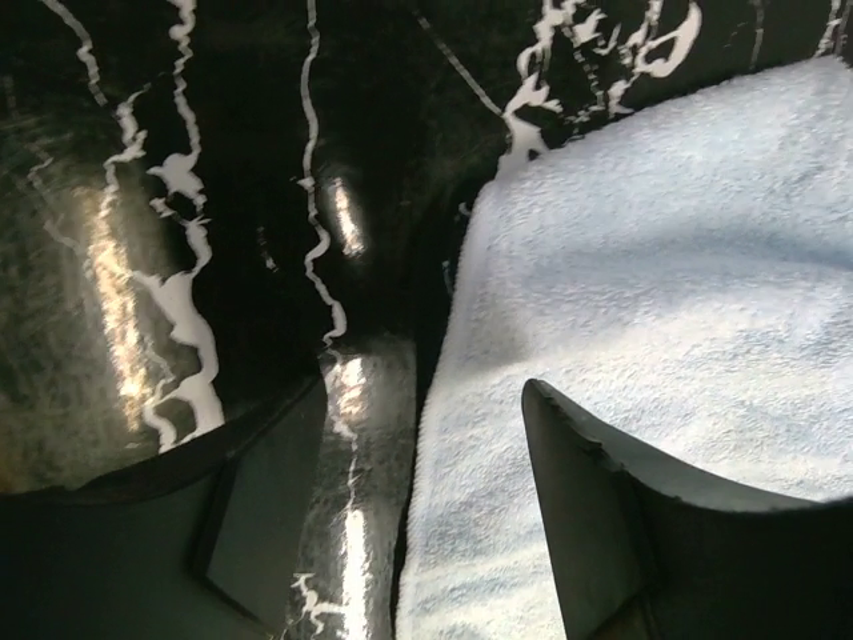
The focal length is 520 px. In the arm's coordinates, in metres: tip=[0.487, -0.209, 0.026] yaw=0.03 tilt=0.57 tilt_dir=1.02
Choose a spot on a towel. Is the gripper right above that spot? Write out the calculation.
Towel: pixel (659, 270)
Where the gripper would land: (408, 372)
Offset right in the picture ≈ 0.072 m
Offset up in the picture ≈ 0.032 m
Picture right, in the arm's axes = (cos(yaw), sin(yaw)) = (cos(0.03), sin(0.03)) = (1.000, 0.030)
Picture up, in the arm's axes = (-sin(yaw), cos(yaw)) = (-0.030, 1.000)
Move = offset right × picture right + offset up × picture up = 0.072 × (1.000, 0.030) + 0.032 × (-0.030, 1.000) = (0.071, 0.034) m
New position = tip + move = (0.487, -0.209) + (0.071, 0.034) = (0.558, -0.175) m
Length of the move = √(0.071² + 0.034²) = 0.079 m
Lined up (within 0.02 m)? 0.079 ≥ 0.02, so no
